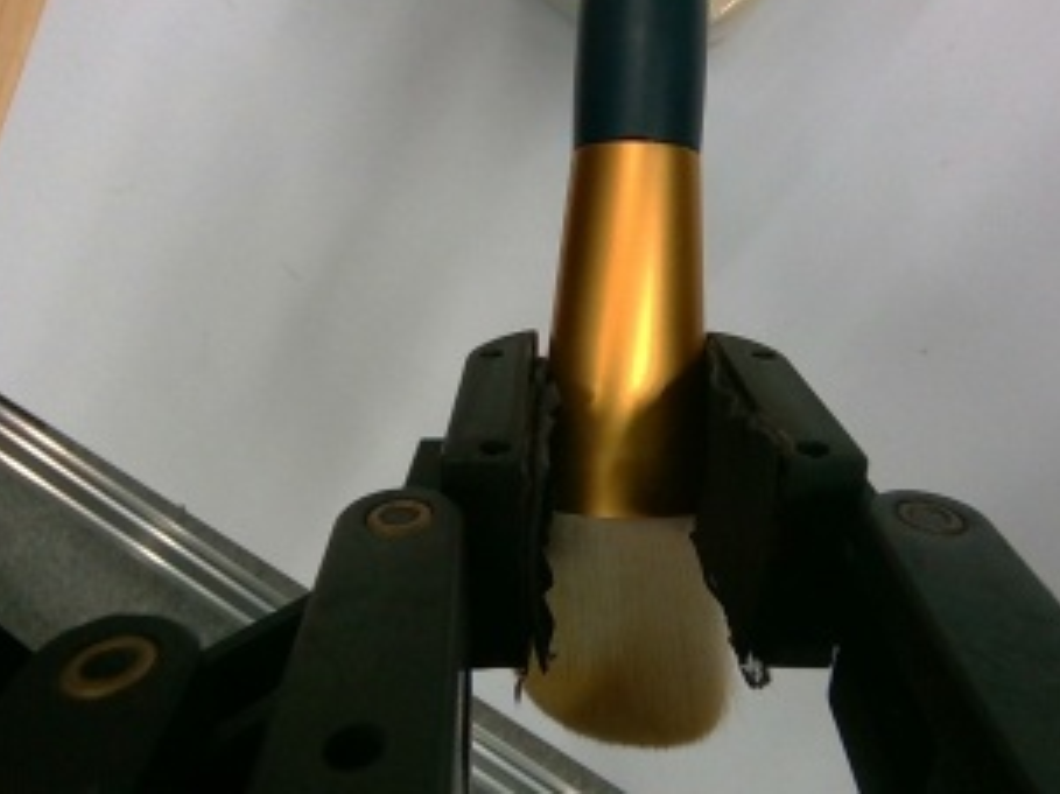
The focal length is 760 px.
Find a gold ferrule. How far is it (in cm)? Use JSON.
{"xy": [627, 295], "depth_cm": 9.8}
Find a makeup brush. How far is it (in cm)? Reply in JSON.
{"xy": [634, 680], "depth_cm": 9.3}
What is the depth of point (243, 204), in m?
0.279
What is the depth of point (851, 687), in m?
0.074
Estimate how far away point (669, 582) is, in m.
0.096
